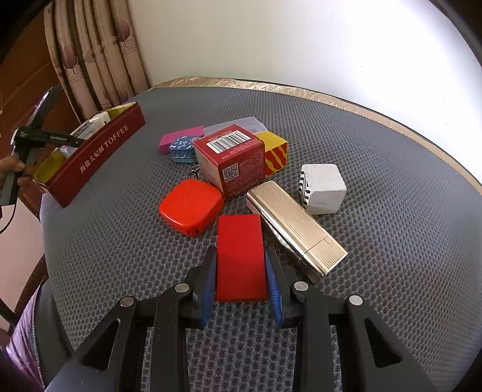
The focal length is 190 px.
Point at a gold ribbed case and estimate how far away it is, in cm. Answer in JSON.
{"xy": [295, 232], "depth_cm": 12.4}
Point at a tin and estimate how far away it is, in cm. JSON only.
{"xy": [99, 154], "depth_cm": 23.5}
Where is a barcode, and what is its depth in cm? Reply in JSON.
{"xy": [229, 141], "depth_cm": 15.1}
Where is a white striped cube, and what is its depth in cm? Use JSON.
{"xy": [322, 188], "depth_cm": 13.4}
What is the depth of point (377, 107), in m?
0.30
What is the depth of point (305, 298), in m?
0.07
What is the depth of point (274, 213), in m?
0.14
